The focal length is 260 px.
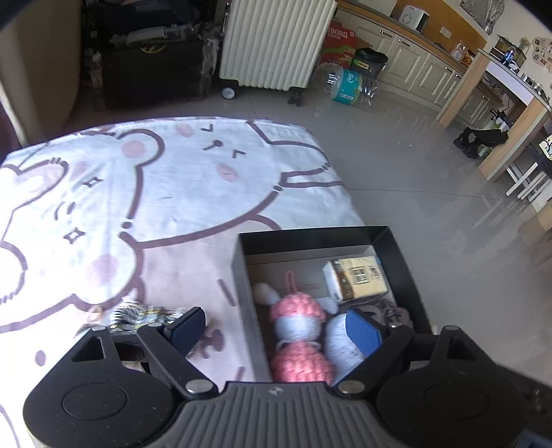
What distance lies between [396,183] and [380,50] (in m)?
1.08

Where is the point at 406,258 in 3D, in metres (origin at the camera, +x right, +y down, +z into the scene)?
(0.353, 0.016, 0.632)

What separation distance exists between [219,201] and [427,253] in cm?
62.0

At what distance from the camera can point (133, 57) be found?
1.755 feet

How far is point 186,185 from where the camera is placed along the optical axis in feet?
1.15

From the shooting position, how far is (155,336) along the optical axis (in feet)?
0.28

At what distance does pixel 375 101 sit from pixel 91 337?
1.56 m

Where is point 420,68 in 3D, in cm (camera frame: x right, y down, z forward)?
(101.5, -129.7, 125.0)

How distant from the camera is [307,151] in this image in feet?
1.53

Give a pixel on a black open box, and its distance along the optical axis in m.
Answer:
(396,248), 0.299 m

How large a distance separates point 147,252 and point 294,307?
18.6 centimetres

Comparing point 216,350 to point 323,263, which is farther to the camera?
point 323,263

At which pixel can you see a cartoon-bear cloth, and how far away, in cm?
[172, 192], 33.9 cm

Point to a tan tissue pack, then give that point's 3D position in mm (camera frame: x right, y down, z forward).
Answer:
(355, 279), at (97, 34, 304)

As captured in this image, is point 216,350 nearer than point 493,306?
Yes

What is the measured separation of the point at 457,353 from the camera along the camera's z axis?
7.1 centimetres

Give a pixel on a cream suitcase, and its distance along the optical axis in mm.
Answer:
(276, 41), 668 mm

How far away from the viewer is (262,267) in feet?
1.01

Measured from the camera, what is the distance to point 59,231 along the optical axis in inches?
10.35

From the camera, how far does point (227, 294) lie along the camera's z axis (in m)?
0.28

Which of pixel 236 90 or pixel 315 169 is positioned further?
pixel 236 90

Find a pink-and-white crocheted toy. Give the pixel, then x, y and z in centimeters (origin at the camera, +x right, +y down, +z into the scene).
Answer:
[298,331], at (2.1, 7.3, 23.2)
